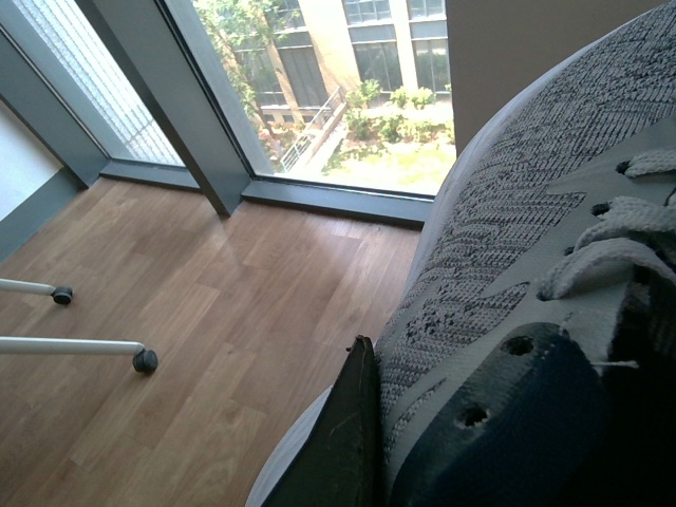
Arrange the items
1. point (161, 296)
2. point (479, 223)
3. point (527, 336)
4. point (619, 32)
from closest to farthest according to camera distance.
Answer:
point (527, 336) → point (479, 223) → point (619, 32) → point (161, 296)

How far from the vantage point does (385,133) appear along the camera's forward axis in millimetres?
1105

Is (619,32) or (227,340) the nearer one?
(619,32)

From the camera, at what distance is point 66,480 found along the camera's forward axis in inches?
36.37

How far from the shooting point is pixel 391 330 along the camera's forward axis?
101 millimetres

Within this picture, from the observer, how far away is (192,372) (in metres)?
1.017

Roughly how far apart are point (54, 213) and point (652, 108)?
2069 mm

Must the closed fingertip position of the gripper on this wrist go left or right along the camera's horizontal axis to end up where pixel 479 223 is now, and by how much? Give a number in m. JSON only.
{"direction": "right", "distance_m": 0.026}

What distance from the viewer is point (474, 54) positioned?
44.4 cm

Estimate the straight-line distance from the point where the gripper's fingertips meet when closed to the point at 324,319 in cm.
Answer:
92.5

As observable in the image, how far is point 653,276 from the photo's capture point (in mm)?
65

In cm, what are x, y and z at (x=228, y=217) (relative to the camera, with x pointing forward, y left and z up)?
(141.9, 36.8, 14.3)

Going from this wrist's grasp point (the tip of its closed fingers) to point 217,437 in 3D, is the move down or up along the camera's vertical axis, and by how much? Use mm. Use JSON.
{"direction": "down", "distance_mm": 356}

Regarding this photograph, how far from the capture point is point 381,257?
1103mm

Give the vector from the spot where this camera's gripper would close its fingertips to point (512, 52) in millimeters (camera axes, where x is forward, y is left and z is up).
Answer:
(324, -169, 232)

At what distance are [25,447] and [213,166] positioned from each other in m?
0.882

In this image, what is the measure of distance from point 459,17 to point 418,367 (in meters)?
0.442

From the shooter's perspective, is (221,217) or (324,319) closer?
(324,319)

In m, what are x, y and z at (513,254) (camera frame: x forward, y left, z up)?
(0.091, -0.038, 0.001)

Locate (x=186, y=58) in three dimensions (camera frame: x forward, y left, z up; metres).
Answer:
(1.149, 0.416, 0.552)

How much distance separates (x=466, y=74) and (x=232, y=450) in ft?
2.628

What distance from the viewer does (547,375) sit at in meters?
0.058

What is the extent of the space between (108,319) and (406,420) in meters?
1.353

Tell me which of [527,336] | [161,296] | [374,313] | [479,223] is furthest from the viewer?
[161,296]

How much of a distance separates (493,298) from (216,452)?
92.1 centimetres

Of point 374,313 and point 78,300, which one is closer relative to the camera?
point 374,313

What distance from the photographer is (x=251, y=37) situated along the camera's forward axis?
105.0cm
